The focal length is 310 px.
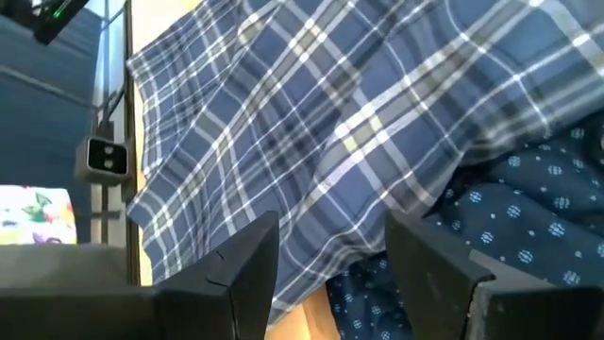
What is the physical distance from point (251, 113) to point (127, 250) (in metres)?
0.219

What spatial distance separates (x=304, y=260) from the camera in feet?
0.570

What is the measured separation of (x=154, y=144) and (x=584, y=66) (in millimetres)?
370

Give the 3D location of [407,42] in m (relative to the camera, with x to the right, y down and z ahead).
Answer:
(0.054, -0.068, 0.162)

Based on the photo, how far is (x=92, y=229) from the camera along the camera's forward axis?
2026 millimetres

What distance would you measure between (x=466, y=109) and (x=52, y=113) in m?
2.774

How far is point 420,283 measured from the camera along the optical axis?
8.0cm

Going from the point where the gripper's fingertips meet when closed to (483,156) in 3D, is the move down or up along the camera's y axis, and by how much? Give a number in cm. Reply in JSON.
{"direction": "up", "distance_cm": 2.6}

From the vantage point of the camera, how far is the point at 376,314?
0.587ft

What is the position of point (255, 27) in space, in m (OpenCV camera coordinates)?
(-0.045, -0.126, 0.267)

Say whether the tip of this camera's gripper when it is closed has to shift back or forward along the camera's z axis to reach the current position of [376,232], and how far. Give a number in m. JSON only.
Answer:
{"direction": "forward", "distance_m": 0.053}

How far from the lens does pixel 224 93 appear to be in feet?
0.888

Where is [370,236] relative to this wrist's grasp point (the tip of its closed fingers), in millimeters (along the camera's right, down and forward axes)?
(24, 16, 54)

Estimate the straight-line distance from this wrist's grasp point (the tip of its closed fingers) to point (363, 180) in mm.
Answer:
62

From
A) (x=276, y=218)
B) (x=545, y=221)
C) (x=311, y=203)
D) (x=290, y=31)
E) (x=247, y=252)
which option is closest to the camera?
(x=247, y=252)

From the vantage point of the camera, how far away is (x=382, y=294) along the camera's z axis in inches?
7.13

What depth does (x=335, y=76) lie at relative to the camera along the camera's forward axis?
0.205 meters

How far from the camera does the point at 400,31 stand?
163 millimetres

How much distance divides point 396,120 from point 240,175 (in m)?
0.129

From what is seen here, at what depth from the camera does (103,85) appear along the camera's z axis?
2.412m

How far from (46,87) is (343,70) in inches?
109.78

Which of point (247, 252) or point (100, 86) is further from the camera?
point (100, 86)

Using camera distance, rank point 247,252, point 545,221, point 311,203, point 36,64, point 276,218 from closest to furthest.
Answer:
point 247,252 → point 276,218 → point 545,221 → point 311,203 → point 36,64

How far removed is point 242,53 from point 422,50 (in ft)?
0.488

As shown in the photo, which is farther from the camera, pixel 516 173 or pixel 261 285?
pixel 516 173

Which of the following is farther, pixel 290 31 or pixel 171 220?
pixel 171 220

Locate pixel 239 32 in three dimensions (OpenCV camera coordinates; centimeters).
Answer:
(-6.0, -12.5, 27.4)
